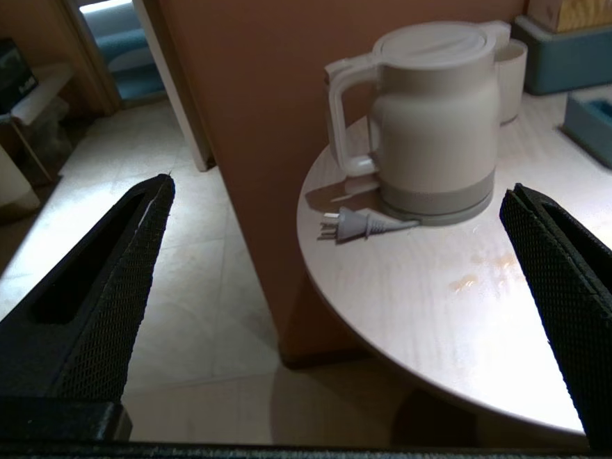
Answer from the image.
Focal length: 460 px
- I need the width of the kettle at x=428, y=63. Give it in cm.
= 17.9
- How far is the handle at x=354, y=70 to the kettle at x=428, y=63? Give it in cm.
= 7.0
